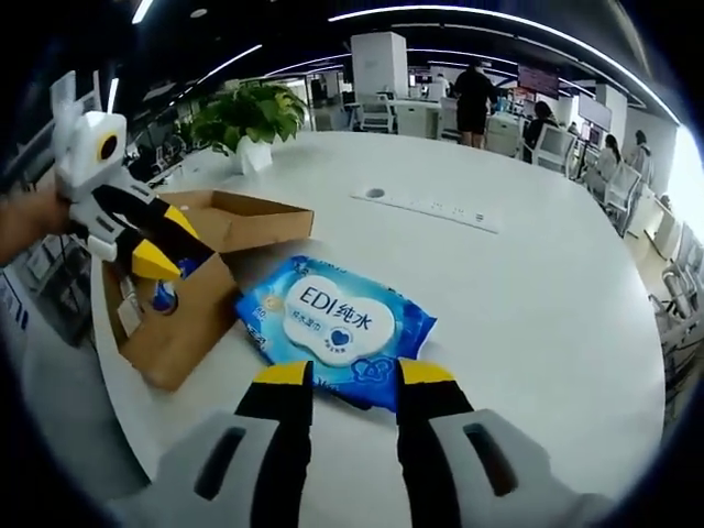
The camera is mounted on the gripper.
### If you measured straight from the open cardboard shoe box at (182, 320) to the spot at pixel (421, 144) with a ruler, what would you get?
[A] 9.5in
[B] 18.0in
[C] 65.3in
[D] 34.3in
[D]

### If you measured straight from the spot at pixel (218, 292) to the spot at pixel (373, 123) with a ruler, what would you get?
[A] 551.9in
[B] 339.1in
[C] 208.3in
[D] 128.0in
[D]

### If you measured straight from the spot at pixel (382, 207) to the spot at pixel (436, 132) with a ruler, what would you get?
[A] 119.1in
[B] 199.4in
[A]

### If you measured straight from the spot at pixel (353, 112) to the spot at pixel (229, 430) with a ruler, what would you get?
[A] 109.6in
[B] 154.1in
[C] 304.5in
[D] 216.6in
[B]

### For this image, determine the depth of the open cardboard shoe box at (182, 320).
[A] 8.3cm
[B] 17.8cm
[B]

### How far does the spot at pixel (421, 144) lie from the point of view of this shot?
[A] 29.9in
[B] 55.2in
[A]

